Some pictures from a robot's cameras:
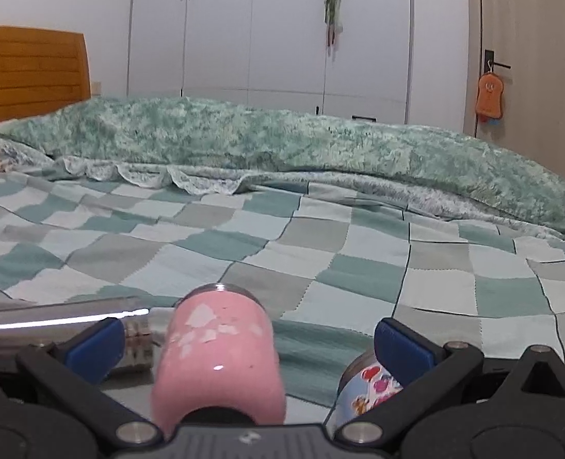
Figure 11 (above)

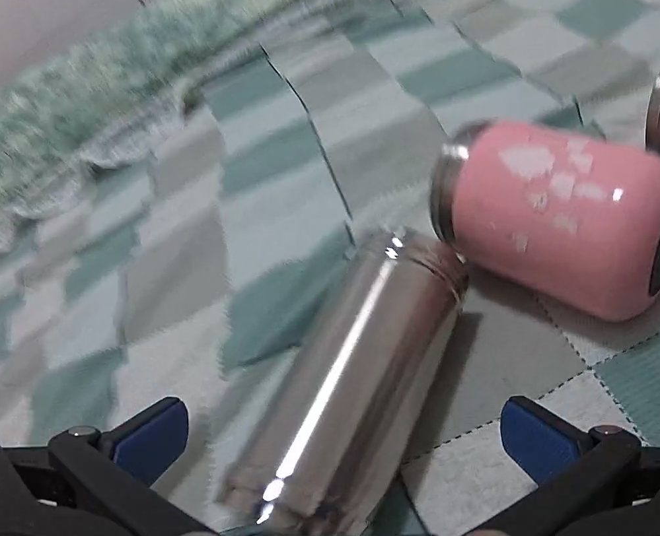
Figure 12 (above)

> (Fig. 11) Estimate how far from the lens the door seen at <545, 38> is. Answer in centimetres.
139.8
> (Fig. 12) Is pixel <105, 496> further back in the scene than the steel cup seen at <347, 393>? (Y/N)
N.
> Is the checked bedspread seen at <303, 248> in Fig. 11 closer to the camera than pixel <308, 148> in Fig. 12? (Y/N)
N.
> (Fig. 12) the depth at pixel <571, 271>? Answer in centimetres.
19.0
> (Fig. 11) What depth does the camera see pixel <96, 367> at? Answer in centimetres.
10.2
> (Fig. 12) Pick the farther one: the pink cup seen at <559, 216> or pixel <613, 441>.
pink cup seen at <559, 216>
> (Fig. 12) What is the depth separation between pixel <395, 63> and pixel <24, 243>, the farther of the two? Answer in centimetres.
9.1
